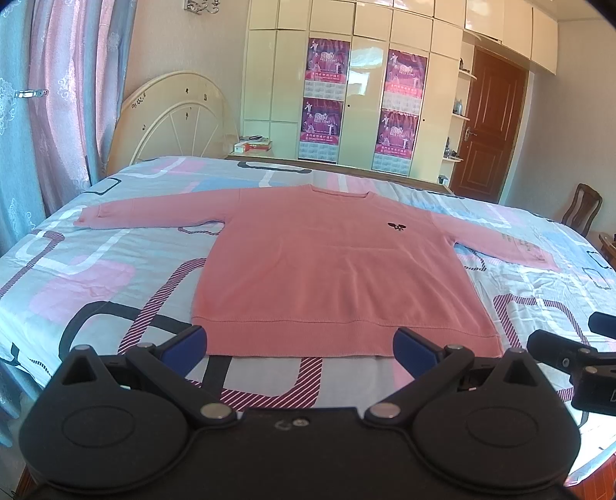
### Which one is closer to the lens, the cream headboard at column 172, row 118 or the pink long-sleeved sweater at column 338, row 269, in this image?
It looks like the pink long-sleeved sweater is nearer.

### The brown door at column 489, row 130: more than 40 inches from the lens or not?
Yes

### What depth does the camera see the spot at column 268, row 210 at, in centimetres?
I'd estimate 64 centimetres.

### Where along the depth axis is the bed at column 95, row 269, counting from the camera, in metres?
Maybe 0.41 metres.

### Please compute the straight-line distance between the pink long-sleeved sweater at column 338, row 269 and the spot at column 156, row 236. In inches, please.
Roughly 14 inches.

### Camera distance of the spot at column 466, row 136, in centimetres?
278 centimetres or so.

